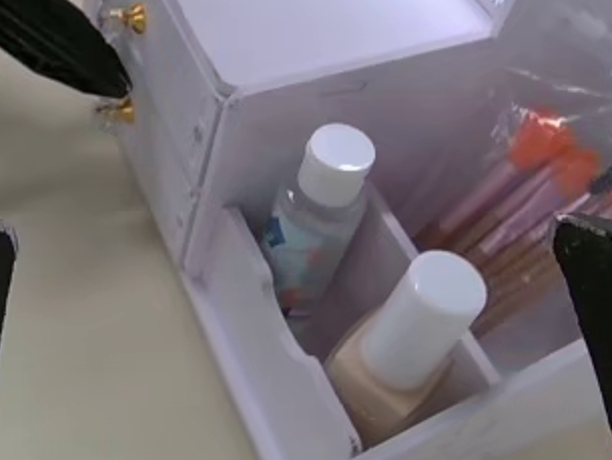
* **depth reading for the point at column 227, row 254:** 309 mm
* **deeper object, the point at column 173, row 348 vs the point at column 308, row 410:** the point at column 173, row 348
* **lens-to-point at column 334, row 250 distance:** 292 mm
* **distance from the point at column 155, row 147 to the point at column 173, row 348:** 85 mm
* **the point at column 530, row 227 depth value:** 333 mm
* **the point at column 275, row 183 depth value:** 306 mm
